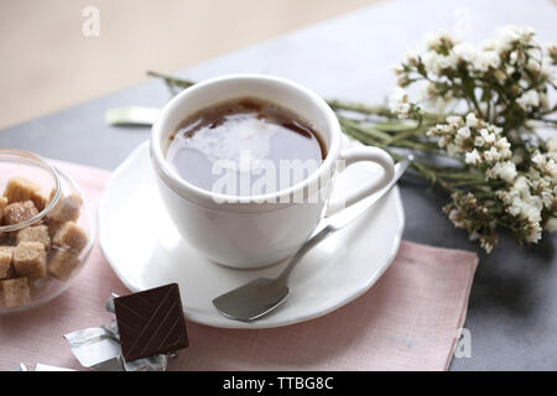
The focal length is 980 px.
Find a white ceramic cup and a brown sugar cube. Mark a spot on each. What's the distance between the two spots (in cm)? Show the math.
White ceramic cup: pixel (260, 213), depth ~ 44.6 cm
Brown sugar cube: pixel (30, 259), depth ~ 45.6 cm
Gap in the image plane ~ 11.0 cm
Depth gap = 45.6 - 44.6 = 1.0 cm
Straight-line distance = sqrt(gap in the image plane**2 + depth gap**2) = sqrt(11.0**2 + 1.0**2) = 11.0 cm
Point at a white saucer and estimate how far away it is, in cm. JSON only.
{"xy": [203, 279], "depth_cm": 48.5}
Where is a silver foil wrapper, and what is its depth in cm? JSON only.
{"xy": [109, 349], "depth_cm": 45.8}
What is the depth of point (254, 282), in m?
0.478
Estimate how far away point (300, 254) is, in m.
0.495
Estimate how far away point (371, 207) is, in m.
0.521
